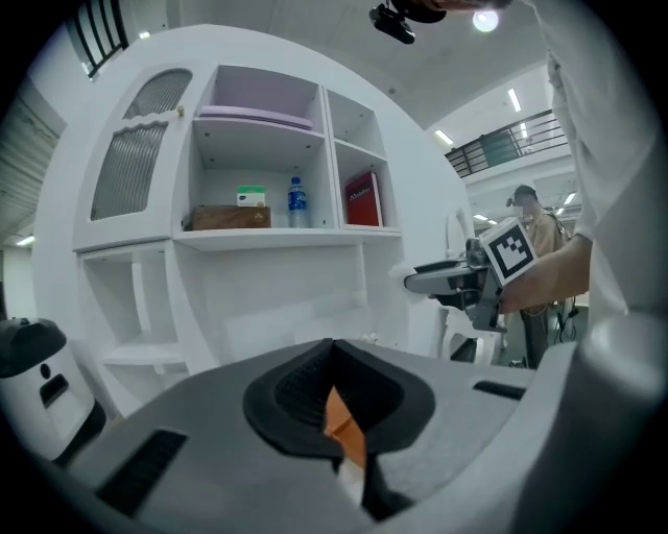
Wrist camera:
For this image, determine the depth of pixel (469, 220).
Maybe 61.1 in.

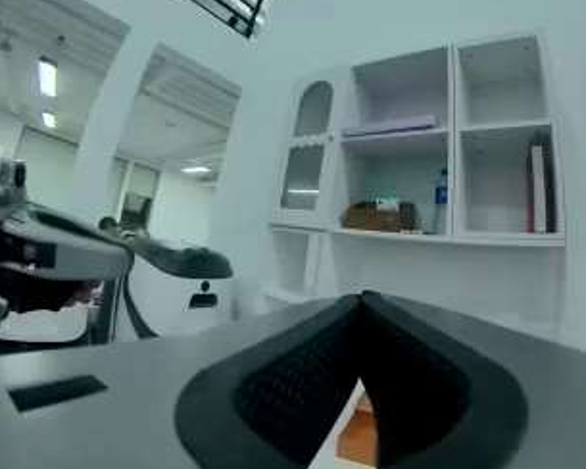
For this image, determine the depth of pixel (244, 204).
Maybe 72.7 in.

